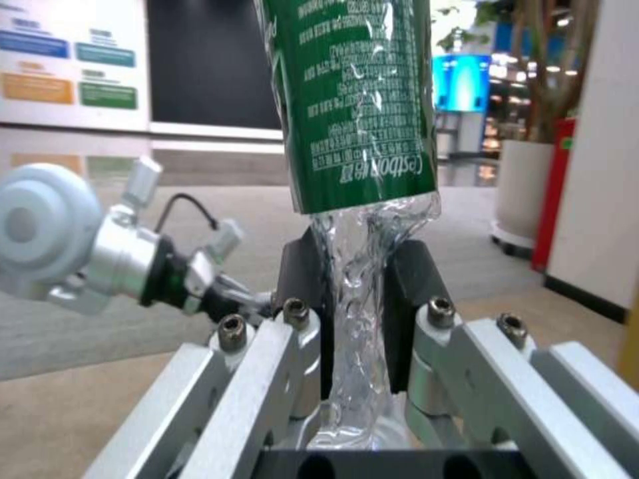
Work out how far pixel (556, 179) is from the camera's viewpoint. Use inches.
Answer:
62.1 inches
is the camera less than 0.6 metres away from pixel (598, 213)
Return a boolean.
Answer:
false
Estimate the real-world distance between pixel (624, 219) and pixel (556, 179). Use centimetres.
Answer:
41.1 centimetres
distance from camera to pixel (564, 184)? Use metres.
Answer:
1.400 metres
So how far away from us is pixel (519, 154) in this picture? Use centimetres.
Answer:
175.2 centimetres
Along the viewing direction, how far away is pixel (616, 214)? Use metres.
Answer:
1.227 metres
